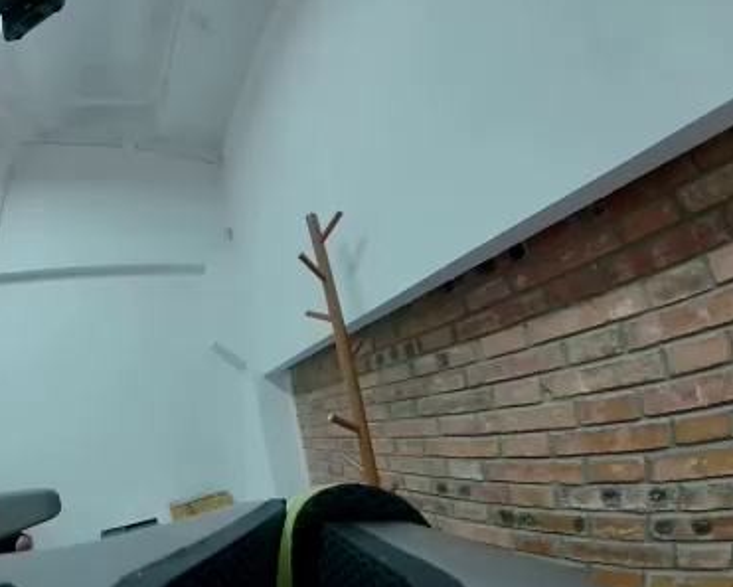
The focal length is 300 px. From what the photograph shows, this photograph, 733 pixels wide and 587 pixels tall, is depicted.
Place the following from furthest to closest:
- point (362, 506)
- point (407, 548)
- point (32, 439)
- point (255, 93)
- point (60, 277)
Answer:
point (255, 93) → point (60, 277) → point (32, 439) → point (362, 506) → point (407, 548)

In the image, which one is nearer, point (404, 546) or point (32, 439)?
point (404, 546)

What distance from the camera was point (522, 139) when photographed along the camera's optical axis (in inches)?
18.95

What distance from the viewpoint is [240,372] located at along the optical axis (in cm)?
146.3

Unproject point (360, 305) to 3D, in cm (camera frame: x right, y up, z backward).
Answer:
(-1.5, -3.1, -82.1)

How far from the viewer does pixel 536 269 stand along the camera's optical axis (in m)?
0.62

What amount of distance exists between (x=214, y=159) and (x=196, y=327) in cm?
133.8

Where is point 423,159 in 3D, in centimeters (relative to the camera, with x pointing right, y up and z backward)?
(12.7, 28.7, -64.8)

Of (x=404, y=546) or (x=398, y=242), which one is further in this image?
(x=398, y=242)

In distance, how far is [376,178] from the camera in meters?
0.77

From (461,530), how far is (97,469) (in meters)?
1.51

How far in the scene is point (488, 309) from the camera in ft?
2.29

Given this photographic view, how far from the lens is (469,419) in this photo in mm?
707

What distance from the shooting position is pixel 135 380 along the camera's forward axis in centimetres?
112.6

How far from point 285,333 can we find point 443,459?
2.520 feet

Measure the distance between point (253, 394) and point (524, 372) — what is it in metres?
1.28

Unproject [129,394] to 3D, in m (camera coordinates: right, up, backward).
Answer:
(-1.128, -0.444, -1.081)

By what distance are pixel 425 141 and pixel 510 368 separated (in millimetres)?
515

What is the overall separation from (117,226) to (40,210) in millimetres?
515

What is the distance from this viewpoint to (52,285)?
104.5 centimetres

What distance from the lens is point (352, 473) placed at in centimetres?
105.5

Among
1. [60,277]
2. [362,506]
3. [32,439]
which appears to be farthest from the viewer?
[60,277]

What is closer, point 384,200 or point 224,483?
point 384,200
